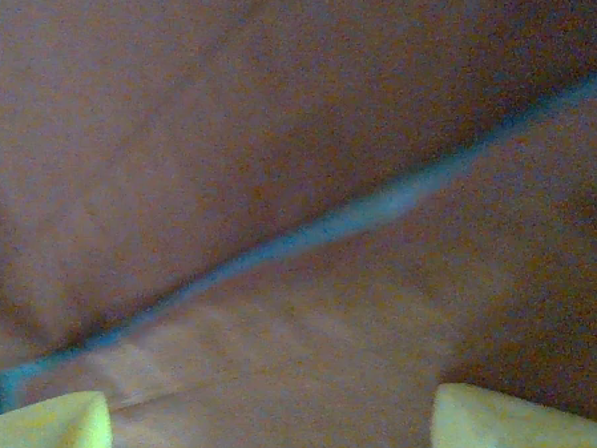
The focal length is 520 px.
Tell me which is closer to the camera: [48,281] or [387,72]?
[387,72]

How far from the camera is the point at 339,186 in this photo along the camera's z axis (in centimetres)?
9.6

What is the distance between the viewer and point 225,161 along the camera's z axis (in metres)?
0.110

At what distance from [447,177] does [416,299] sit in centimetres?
2.3

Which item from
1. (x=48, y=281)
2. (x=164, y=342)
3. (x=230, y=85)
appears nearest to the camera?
(x=230, y=85)

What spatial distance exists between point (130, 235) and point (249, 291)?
1.69 inches

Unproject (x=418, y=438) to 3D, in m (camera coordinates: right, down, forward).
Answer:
(0.023, 0.042, 0.104)

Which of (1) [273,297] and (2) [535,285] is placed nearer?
(2) [535,285]

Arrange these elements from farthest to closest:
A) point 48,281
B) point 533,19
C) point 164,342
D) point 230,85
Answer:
point 48,281, point 164,342, point 230,85, point 533,19

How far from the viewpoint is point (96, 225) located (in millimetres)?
149

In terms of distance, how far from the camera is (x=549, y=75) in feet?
0.232

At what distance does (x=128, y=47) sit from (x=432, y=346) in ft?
0.304

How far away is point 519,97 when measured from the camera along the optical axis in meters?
0.074

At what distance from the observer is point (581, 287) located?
0.253 ft

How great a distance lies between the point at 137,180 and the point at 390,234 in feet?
0.230

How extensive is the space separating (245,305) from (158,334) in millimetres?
38

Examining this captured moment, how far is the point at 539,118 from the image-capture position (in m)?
0.073

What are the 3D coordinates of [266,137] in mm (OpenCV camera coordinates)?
(-6, -17, 102)

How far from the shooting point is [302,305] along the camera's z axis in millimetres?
110

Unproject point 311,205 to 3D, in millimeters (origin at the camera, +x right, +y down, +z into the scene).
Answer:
(2, -4, 101)

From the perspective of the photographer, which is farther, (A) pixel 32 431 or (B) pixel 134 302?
(B) pixel 134 302

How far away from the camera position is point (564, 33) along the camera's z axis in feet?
0.223
